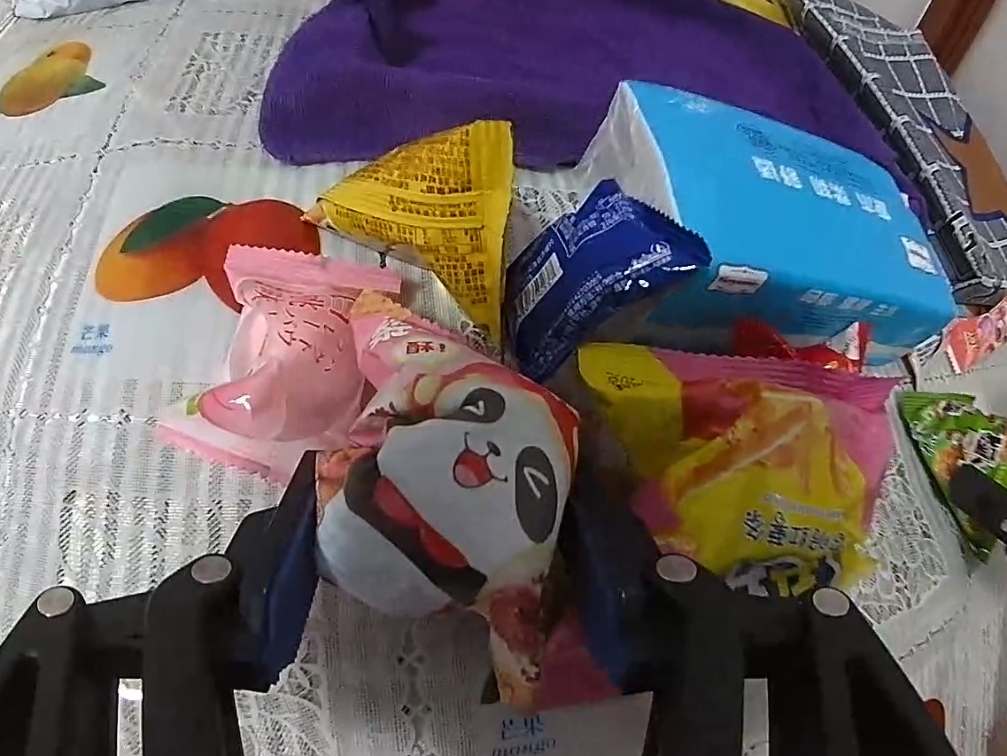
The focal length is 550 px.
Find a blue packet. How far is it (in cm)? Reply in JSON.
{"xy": [584, 270], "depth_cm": 14.3}
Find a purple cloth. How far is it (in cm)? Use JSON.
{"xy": [540, 58], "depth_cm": 26.7}
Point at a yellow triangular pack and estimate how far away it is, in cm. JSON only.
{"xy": [443, 208], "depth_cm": 13.8}
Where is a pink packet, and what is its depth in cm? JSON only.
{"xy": [283, 368], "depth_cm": 13.1}
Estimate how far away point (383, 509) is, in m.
0.08
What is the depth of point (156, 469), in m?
0.14
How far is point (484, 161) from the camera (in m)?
0.13
